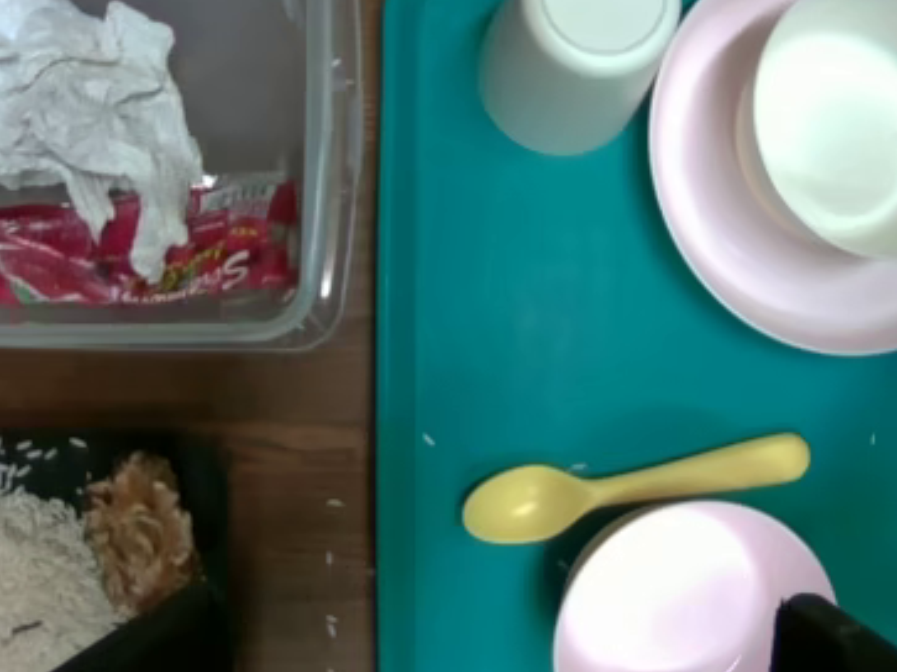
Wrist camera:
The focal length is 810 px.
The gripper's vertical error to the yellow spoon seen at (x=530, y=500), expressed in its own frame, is 5.7 in down.
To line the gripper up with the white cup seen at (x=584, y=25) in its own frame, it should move 1.0 in to the right and 1.9 in up.
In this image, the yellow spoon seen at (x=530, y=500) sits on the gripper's right.
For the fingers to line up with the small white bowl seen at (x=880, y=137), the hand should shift 6.9 in to the right.
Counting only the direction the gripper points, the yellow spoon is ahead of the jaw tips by 8.4 in.
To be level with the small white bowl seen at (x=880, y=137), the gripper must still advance 12.2 in.
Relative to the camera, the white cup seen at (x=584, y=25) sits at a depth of 10.8 in.
